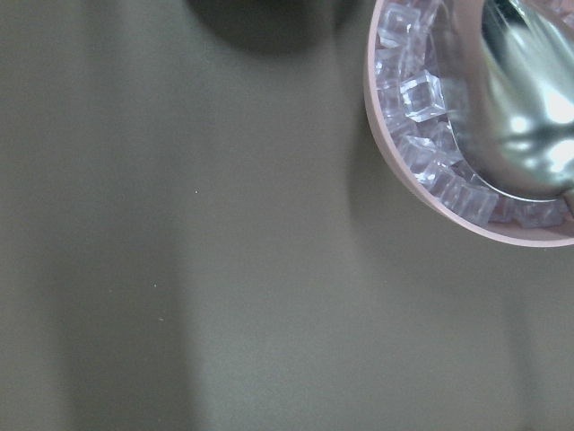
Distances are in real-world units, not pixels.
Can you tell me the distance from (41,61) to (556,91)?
335 millimetres

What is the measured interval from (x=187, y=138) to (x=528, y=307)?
298 millimetres

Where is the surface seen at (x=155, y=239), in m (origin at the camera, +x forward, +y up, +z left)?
(0.306, -0.019, 0.098)

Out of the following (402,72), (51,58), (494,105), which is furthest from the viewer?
(51,58)

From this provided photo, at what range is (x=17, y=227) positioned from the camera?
29.7 centimetres

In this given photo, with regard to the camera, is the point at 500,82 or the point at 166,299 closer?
the point at 500,82

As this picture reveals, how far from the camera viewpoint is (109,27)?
0.989 ft

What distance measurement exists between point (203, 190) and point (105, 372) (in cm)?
15.1

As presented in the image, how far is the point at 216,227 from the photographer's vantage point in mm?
310

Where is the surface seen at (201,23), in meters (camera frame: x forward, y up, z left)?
(0.307, 0.141, 0.064)

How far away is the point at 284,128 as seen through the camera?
12.34 inches

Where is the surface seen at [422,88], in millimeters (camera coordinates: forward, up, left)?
(254, 77, -83)

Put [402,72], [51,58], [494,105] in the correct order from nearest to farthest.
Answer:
[494,105] → [402,72] → [51,58]

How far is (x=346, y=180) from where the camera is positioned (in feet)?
1.04

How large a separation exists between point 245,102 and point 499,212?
0.19m

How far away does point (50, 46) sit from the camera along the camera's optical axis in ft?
0.98

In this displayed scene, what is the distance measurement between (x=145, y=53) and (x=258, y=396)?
0.27 meters

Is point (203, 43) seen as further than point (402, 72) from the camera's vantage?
Yes

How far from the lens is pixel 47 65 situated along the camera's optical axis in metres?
0.30

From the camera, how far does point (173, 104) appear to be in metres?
0.31

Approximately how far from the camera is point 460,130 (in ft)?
0.82

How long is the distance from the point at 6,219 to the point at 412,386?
32.7cm

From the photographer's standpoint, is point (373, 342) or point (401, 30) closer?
point (401, 30)
